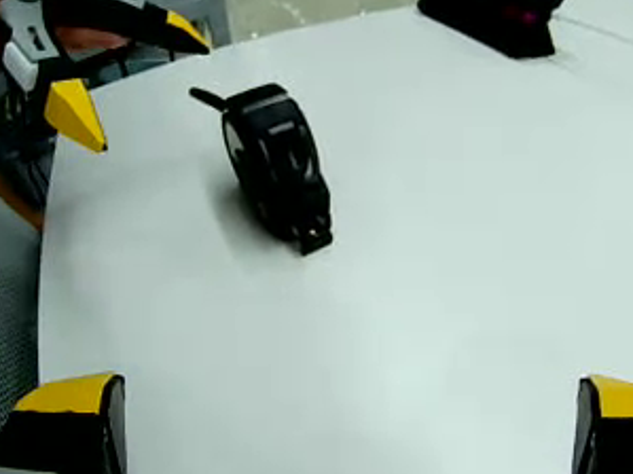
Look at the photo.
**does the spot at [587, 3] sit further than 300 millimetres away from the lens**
yes

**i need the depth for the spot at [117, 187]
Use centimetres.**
It's about 35.9 centimetres away.

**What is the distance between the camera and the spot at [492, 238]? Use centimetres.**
I'd say 28.0 centimetres.

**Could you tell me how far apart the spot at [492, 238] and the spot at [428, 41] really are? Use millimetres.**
That's roughly 331 millimetres.

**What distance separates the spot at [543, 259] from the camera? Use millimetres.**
That's 262 millimetres.

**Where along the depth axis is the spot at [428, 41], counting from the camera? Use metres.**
About 0.503 metres.

